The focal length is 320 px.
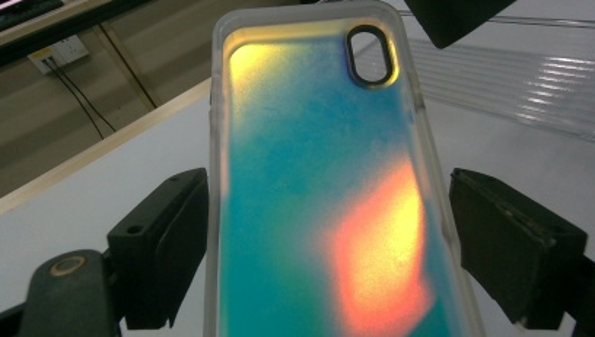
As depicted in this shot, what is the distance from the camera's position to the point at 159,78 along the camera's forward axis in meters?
1.387

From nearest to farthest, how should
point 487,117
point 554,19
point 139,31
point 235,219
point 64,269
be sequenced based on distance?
point 64,269 < point 235,219 < point 487,117 < point 554,19 < point 139,31

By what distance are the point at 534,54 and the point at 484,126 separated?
0.111m

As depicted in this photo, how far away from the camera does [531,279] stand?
2.50 inches

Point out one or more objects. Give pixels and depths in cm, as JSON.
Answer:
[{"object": "case", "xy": [317, 196], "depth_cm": 8.6}]

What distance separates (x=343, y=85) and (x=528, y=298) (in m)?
0.070

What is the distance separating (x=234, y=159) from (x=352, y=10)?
0.064m

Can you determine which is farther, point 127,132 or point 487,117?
point 127,132

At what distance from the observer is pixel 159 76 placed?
4.544 ft

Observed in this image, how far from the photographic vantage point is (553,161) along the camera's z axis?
7.70 inches

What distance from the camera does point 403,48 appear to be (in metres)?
0.102

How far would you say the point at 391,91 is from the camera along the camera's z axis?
0.318 feet

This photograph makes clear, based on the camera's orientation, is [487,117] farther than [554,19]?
No

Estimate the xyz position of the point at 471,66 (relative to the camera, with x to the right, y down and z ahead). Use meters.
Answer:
(0.162, -0.095, 0.291)

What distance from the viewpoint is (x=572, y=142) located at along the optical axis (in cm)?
20.2

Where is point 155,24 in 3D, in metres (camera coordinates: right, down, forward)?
(-0.589, -0.599, 1.296)

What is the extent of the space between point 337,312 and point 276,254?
2.0cm

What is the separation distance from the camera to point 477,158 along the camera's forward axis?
0.700 ft
